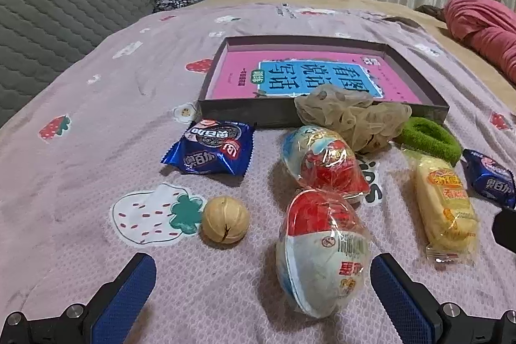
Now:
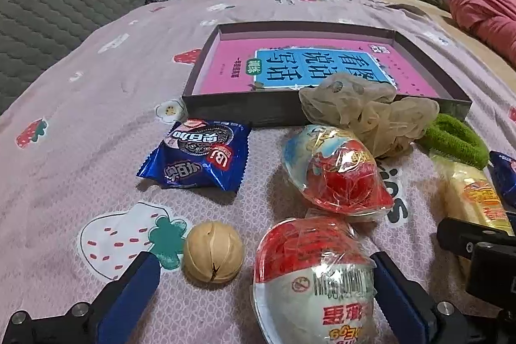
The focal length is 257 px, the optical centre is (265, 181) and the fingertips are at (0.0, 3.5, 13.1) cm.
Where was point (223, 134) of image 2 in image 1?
[232, 132]
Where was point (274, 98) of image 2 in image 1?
[275, 104]
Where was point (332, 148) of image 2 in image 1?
[320, 147]
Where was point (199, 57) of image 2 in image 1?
[210, 67]
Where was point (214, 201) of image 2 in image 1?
[225, 184]
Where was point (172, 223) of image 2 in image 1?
[191, 200]
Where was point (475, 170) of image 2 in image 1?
[442, 161]
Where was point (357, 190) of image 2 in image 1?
[340, 180]
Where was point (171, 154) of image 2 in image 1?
[190, 146]
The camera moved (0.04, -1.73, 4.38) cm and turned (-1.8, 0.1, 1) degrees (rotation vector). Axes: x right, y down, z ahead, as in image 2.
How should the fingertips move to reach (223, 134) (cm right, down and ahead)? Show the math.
Match in image 1: (232, 132)
Lens distortion: small
Without the rotation = (232, 132) rotated by (1.8, -0.1, -1) degrees = (230, 124)
Shift in y = 124 − 134 = -10 px
Pixels from centre = 124 − 181 = -57 px
Depth = (focal length × move down − pixels from centre × move ahead) ÷ shift = (257 × (-1.73) − (-57) × 4.38) ÷ (-10) = (-444.61 − (-249.66)) ÷ (-10) = -194.95 ÷ (-10) = 19.5 cm
Right of the camera = (x − centre x) × depth ÷ focal length = (223 − 265) × 19.5 ÷ 257 = -3.2 cm
Down from the camera = (y − centre y) × depth ÷ focal length = (134 − 181) × 19.5 ÷ 257 = -3.6 cm
Offset = (right, down, depth) − fingertips = (-3.2, -3.6, 19.5) − (0.0, 3.5, 13.1) = (-3.2, -7.1, 6.4) cm
Between the fingers? no
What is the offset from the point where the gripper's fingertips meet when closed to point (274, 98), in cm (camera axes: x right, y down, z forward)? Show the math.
Match in image 1: (275, 104)
Lens distortion: small
Without the rotation = (275, 104) rotated by (1.8, -0.1, -1) degrees = (273, 95)
Shift in y = 95 − 98 = -3 px, too small to triangulate
Estimated depth ≈ 21.0 cm
Right of the camera ≈ 0.8 cm
Down from the camera ≈ -7.0 cm
Offset = (right, down, depth) − fingertips = (0.8, -7.0, 21.0) − (0.0, 3.5, 13.1) = (0.8, -10.5, 7.9) cm
Between the fingers? no
